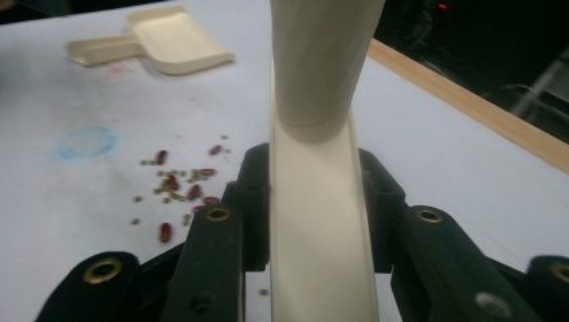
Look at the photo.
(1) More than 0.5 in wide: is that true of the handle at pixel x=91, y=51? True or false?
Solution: True.
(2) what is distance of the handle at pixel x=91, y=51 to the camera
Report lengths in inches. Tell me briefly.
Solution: The camera is 14 in from the handle at pixel x=91, y=51.
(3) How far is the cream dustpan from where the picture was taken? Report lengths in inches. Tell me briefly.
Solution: 17 in, roughly.
